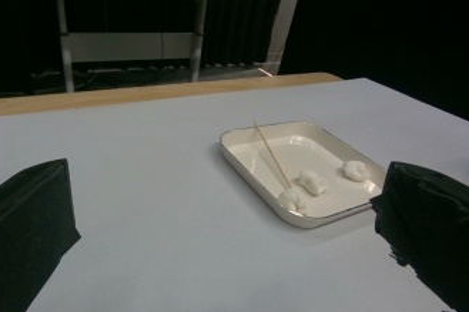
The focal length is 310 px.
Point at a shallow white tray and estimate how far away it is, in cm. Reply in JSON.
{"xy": [310, 148], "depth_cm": 38.3}
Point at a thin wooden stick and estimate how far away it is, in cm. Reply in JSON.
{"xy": [270, 148], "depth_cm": 36.7}
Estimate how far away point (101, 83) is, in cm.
195.8
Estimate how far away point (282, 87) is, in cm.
56.1
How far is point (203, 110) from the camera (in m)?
0.44
